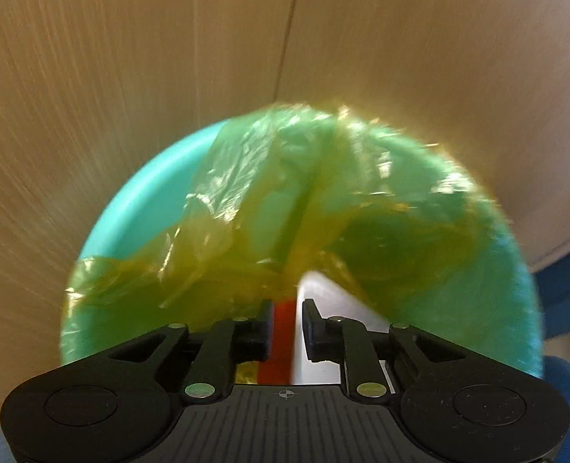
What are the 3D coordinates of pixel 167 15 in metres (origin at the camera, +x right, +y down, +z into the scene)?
(-0.064, -0.119, 0.117)

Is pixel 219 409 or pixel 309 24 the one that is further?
pixel 309 24

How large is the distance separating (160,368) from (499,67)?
0.273 metres

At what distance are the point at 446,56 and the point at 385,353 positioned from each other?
8.47 inches

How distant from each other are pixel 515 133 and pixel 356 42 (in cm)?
16.7

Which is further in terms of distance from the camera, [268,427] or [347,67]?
[347,67]

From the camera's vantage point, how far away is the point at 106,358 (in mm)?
64

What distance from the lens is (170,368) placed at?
2.84 inches

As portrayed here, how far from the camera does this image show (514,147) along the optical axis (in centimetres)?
20.6

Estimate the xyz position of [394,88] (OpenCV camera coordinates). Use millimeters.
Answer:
(93, -123, 216)

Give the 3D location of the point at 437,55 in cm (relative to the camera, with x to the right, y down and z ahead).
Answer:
(11.8, -13.7, 17.2)

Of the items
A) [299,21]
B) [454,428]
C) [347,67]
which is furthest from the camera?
[347,67]

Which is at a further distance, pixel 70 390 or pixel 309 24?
pixel 309 24

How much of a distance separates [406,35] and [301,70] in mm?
93

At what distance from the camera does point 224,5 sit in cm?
14.1

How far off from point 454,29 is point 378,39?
0.204ft

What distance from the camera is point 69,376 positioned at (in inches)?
2.09

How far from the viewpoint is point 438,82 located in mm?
193

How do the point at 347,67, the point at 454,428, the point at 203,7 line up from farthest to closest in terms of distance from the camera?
the point at 347,67, the point at 203,7, the point at 454,428

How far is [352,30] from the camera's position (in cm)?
18.2

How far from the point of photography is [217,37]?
6.24 inches

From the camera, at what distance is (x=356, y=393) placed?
5.7 cm

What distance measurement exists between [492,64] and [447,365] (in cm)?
22.3
